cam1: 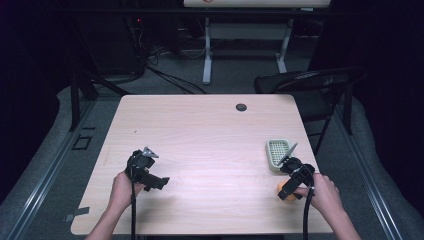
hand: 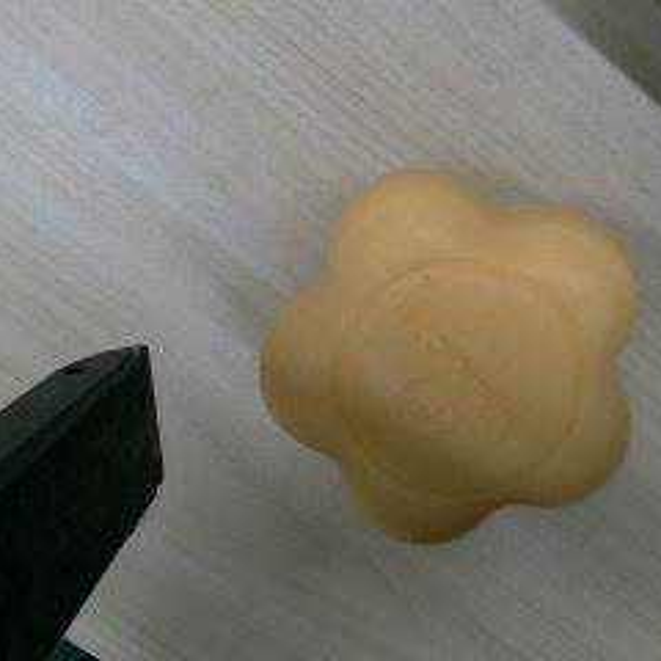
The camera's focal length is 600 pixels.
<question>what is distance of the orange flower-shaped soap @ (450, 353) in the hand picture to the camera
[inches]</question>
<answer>~3.7 inches</answer>
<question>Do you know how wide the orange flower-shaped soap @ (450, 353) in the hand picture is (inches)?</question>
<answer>~2.4 inches</answer>
